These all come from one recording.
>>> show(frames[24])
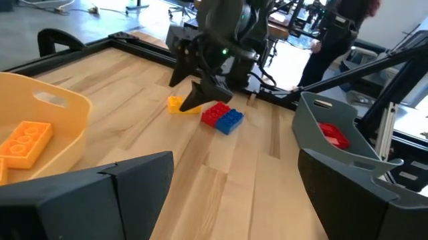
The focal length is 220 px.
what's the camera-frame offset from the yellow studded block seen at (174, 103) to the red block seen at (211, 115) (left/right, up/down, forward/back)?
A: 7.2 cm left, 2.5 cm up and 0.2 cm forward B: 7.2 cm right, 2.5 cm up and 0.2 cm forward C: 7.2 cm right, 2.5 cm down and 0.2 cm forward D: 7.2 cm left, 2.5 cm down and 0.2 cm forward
C: 7.2 cm right, 2.5 cm down and 0.2 cm forward

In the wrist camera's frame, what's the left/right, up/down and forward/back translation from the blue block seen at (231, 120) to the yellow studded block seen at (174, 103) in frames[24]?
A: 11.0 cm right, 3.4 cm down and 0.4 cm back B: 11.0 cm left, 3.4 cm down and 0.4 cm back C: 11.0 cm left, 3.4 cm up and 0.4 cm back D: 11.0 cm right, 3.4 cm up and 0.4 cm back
C: 11.0 cm left, 3.4 cm up and 0.4 cm back

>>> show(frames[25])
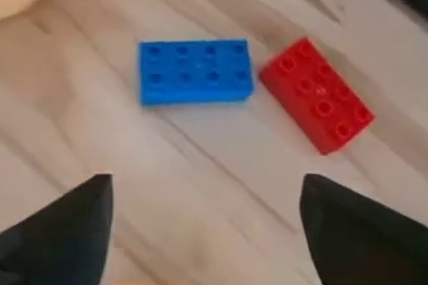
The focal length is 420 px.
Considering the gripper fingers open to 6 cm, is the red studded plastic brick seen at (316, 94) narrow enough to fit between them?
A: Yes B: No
A: Yes

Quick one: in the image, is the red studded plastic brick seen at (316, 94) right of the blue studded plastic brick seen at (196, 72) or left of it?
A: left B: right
B: right

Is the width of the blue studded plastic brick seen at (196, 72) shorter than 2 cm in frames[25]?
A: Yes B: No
B: No

